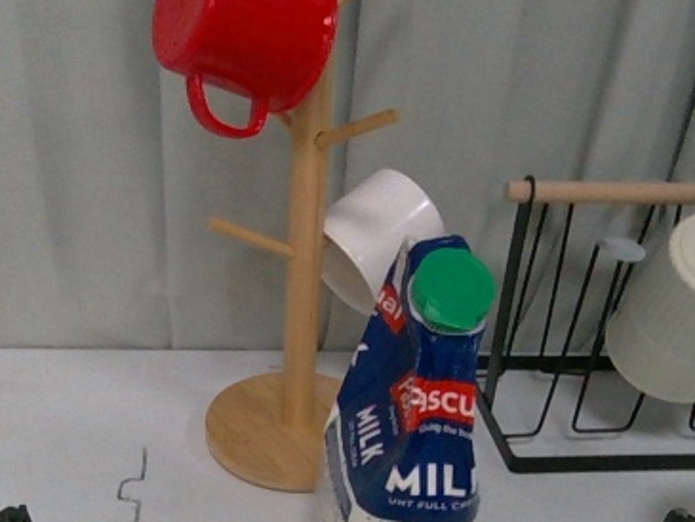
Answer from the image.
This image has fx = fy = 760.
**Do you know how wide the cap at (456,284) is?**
3.2 cm

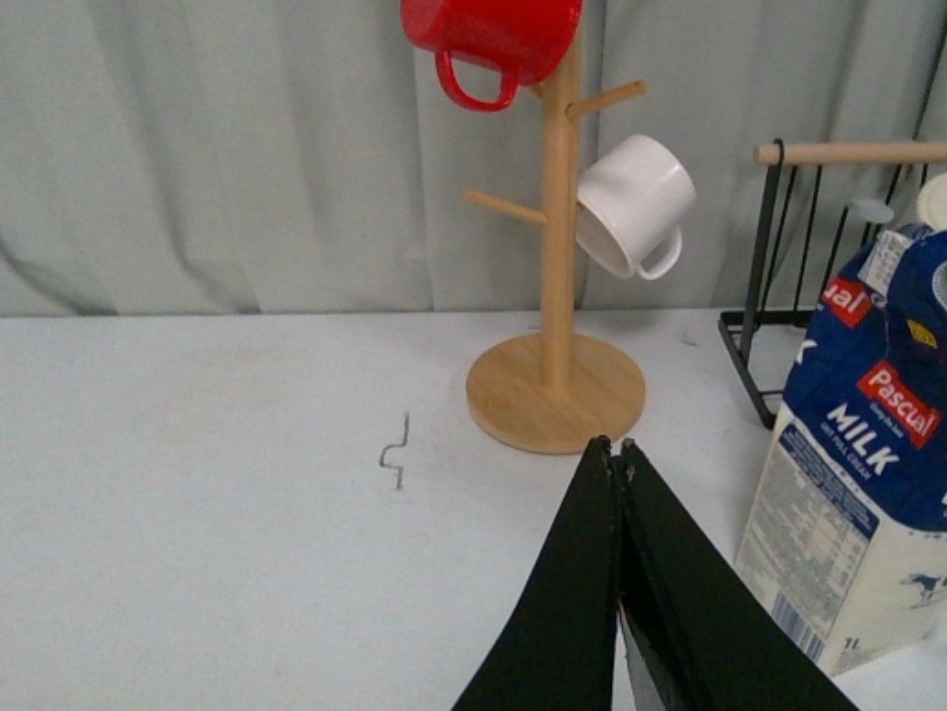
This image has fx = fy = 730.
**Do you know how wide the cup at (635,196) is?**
8.4 cm

